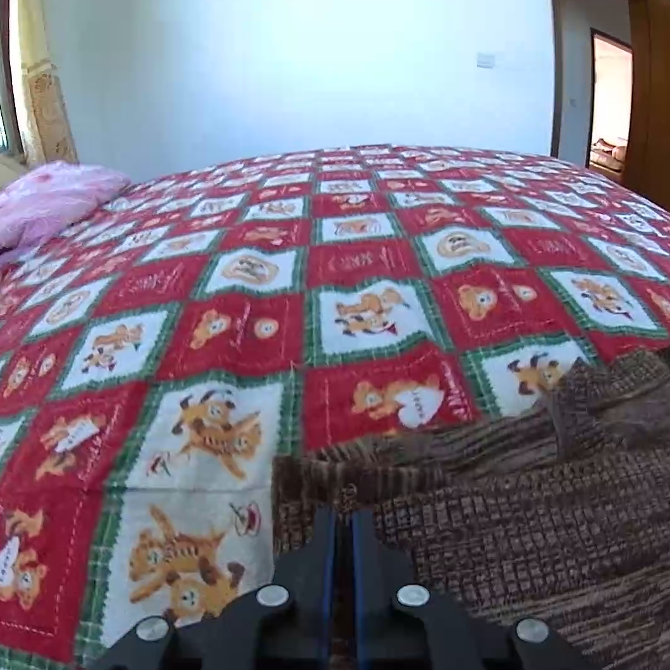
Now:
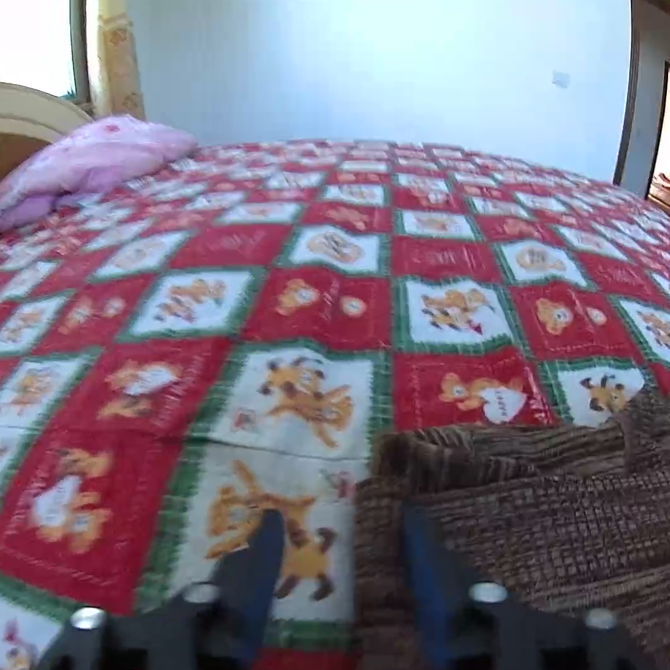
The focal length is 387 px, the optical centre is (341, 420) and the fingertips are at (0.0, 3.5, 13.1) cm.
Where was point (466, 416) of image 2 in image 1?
[379, 425]
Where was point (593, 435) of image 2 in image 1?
[514, 425]
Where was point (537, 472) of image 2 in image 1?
[447, 477]
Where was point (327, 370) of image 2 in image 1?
[236, 399]
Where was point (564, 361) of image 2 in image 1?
[488, 347]
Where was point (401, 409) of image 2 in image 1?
[311, 429]
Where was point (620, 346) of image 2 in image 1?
[551, 320]
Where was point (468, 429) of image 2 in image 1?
[372, 440]
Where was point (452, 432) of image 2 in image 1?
[354, 446]
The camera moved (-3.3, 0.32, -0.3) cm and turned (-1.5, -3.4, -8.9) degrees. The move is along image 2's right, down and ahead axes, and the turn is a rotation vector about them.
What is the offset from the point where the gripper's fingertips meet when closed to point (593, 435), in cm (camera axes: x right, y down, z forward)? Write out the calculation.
Same point in image 1: (514, 425)
Lens distortion: too large to triangulate
Depth ≈ 14.7 cm
Right of the camera ≈ 11.3 cm
Down from the camera ≈ 0.7 cm
From the fingertips = (right, down, depth) - fingertips = (11.3, 0.7, 14.7) - (0.0, 3.5, 13.1) = (11.3, -2.8, 1.6) cm
Between the fingers? no
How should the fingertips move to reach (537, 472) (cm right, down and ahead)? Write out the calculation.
Same point in image 1: (447, 477)
Lens distortion: too large to triangulate
Depth ≈ 13.8 cm
Right of the camera ≈ 7.7 cm
Down from the camera ≈ 2.0 cm
From the fingertips = (right, down, depth) - fingertips = (7.7, 2.0, 13.8) - (0.0, 3.5, 13.1) = (7.7, -1.5, 0.7) cm
Between the fingers? no
